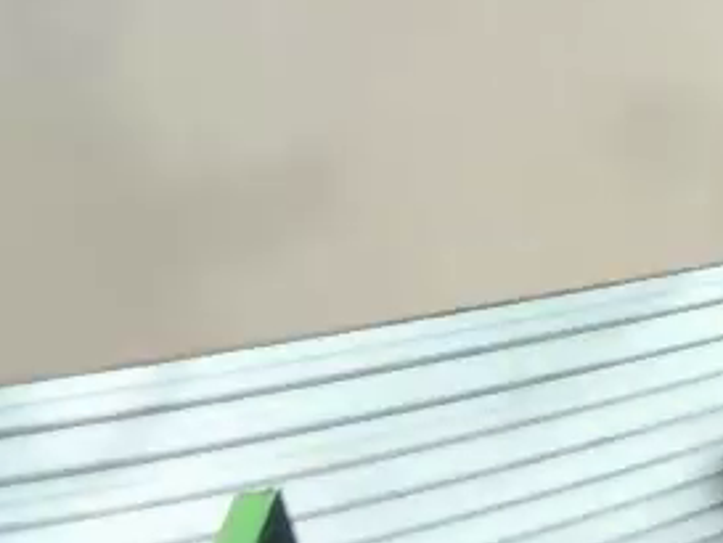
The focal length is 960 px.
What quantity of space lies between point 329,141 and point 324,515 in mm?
293

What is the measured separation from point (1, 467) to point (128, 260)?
21.7 cm

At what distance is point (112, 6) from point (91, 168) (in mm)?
65

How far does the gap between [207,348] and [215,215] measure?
0.058 meters

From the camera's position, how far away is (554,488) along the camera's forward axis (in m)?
0.673

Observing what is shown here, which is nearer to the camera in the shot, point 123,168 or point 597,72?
point 123,168

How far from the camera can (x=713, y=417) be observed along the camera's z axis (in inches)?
27.98

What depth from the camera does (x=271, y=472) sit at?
594 mm

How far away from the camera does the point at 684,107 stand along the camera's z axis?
18.38 inches

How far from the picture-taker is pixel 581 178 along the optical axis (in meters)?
0.457

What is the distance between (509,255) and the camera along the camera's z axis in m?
0.455

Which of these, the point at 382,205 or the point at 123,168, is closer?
the point at 123,168

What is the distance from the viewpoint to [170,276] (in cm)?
40.3

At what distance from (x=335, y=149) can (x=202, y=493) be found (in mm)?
268

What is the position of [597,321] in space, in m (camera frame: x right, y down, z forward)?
(0.162, 0.036, 0.650)

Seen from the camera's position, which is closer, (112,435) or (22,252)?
(22,252)

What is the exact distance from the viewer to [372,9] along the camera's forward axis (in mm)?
402

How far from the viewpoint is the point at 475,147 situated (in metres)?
0.434

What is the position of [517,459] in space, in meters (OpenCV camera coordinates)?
(0.106, 0.131, 0.656)

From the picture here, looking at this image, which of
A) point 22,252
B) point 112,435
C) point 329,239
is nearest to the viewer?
point 22,252

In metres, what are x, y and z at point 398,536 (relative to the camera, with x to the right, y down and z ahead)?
(0.021, 0.179, 0.636)

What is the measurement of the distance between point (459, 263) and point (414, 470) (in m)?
0.227

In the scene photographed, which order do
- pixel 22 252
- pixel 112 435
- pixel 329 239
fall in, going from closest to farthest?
pixel 22 252 → pixel 329 239 → pixel 112 435
